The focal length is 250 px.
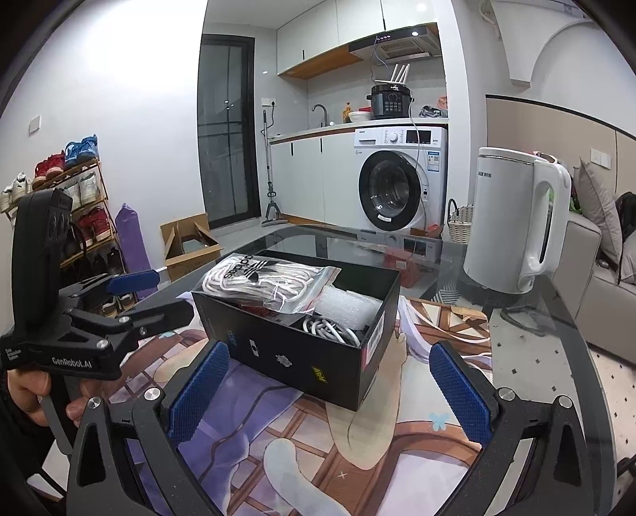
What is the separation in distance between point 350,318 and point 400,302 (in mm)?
159

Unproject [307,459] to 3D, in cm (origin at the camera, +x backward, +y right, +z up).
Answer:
(-13.8, -1.6, -13.2)

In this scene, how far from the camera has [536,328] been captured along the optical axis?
0.780 ft

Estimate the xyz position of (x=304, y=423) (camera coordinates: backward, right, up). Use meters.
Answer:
(-0.167, -0.020, -0.118)

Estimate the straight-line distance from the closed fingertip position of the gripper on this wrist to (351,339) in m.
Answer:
0.043

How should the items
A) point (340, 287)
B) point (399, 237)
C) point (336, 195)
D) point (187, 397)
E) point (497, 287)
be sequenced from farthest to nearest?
1. point (336, 195)
2. point (399, 237)
3. point (497, 287)
4. point (340, 287)
5. point (187, 397)

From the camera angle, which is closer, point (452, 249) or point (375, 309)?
point (375, 309)

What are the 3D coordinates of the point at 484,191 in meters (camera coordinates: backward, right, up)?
(-0.313, 0.243, 0.131)

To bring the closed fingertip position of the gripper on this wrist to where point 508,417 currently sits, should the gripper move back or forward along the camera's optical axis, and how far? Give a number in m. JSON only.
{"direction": "back", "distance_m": 0.078}

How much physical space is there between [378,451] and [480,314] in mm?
225

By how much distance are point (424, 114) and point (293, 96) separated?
1.728 m

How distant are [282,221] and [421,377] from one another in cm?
241.6

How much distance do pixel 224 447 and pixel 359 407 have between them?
0.115 m

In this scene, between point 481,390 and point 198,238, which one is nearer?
point 481,390

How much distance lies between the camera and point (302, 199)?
7.107ft

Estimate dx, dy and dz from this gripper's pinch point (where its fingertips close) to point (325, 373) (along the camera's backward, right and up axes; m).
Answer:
(-0.040, -0.004, -0.036)

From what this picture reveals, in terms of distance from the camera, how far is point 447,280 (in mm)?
374

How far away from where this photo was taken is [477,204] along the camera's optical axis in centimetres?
34.1

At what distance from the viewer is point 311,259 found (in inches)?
10.92

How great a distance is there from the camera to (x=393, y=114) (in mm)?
1255

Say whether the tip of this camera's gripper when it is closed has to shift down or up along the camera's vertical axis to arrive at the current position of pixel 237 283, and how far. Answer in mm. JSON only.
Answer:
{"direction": "up", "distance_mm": 29}

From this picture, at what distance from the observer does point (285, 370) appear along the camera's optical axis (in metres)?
0.192

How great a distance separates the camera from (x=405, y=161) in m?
1.155

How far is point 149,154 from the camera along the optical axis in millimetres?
1051

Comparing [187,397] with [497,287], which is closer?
[187,397]

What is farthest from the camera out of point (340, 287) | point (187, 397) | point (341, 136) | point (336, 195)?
point (336, 195)
